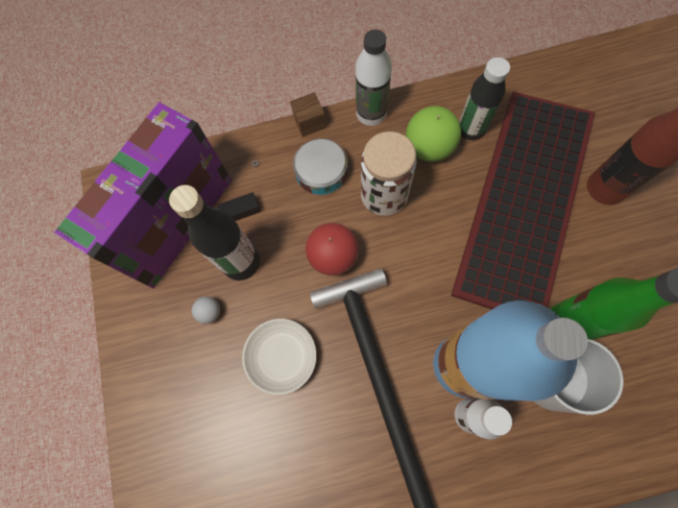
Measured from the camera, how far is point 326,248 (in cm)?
60.2

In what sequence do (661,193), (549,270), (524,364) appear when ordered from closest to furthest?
(524,364) → (549,270) → (661,193)

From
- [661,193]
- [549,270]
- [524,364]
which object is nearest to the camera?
[524,364]

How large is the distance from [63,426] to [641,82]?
1593 millimetres

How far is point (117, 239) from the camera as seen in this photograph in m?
0.536

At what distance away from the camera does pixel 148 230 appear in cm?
58.3

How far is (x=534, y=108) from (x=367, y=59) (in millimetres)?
293

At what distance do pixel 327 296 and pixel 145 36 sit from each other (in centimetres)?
153.9

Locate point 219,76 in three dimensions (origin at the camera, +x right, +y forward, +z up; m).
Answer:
(-0.433, 1.592, 0.640)

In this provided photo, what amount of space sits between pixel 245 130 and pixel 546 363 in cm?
59.4

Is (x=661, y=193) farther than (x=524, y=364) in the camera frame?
Yes

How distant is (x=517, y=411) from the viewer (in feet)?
1.947

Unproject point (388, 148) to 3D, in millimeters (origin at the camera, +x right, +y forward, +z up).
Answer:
(64, 579, 137)

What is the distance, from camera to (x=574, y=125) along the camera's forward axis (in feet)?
2.313

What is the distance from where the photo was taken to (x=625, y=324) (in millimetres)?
478

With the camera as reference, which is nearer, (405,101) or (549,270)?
(549,270)

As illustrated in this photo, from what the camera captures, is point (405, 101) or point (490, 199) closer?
point (490, 199)

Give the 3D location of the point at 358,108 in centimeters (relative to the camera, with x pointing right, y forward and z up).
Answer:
(3.1, 71.2, 23.3)

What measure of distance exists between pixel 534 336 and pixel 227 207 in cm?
48.9

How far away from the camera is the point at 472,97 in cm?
64.3

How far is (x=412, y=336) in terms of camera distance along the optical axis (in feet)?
2.065

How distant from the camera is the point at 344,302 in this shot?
0.632 metres

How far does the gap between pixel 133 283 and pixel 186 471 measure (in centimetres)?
28.8
